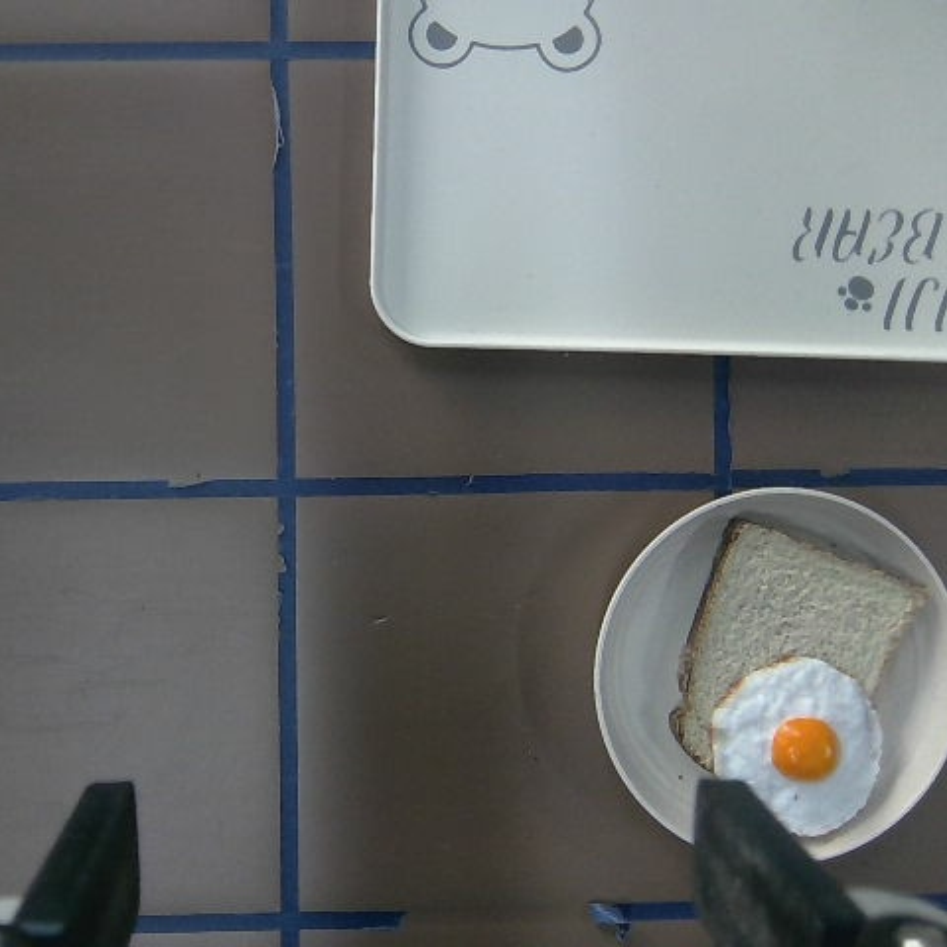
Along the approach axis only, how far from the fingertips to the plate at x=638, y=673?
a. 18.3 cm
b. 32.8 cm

b

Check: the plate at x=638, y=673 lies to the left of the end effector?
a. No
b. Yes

a

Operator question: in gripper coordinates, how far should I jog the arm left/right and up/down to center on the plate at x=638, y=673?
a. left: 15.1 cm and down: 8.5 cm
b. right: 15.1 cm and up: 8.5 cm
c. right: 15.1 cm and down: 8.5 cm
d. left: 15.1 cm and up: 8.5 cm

c

